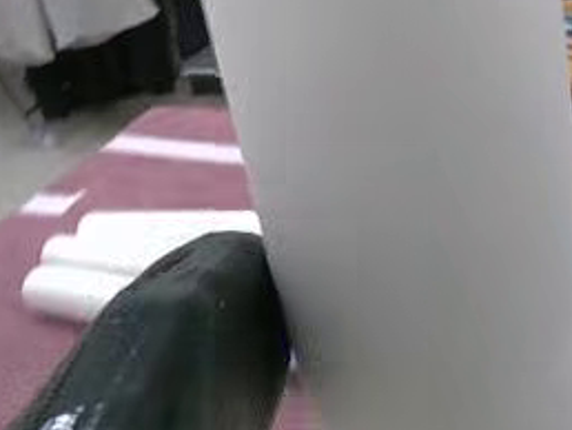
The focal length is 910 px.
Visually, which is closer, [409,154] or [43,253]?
[409,154]

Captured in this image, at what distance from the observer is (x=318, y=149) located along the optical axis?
3.25 inches

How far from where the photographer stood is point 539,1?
0.079 m

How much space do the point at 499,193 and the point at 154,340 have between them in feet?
0.109

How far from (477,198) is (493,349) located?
0.052ft

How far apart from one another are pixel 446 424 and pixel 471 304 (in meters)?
0.014

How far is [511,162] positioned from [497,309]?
0.048 feet

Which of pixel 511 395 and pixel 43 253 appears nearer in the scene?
pixel 511 395

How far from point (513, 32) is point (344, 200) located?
22 millimetres

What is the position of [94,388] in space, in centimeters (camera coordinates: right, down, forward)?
(-1.4, 1.2, 6.8)

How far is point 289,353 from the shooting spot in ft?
0.332

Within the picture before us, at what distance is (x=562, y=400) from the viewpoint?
92 millimetres

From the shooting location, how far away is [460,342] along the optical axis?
86 mm

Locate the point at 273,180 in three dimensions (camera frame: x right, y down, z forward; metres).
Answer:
(-0.001, -0.003, 0.088)

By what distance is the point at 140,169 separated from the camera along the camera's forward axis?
0.705m

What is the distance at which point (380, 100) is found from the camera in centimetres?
7.8

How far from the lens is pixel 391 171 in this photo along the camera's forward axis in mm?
81

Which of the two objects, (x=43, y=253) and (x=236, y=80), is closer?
(x=236, y=80)

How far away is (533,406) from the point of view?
0.090m

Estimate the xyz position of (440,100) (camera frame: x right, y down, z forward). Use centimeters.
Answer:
(1.4, -1.0, 7.8)
